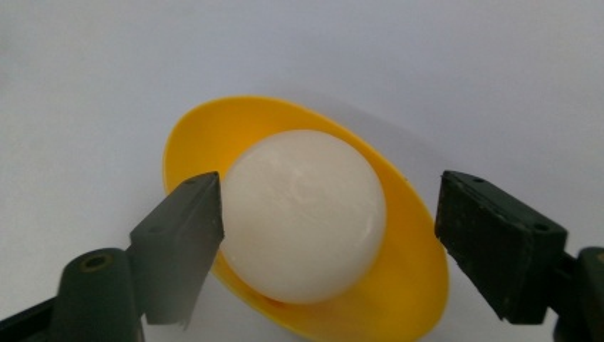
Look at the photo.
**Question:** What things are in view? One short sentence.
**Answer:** A yellow oval dish, a smooth white rounded object and two dark gripper jaws are in view on a pale surface.

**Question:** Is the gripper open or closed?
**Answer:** Open, jaws apart

**Question:** please estimate depth for the spot at x=486, y=235
(in cm)
**Answer:** 7.5 cm

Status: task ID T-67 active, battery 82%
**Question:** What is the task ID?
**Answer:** T-67

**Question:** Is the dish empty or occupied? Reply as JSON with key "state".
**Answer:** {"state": "occupied"}

**Question:** How far is the small orange bowl at x=420, y=285 from me, looking through this camera, in cm?
**Answer:** 11.3 cm

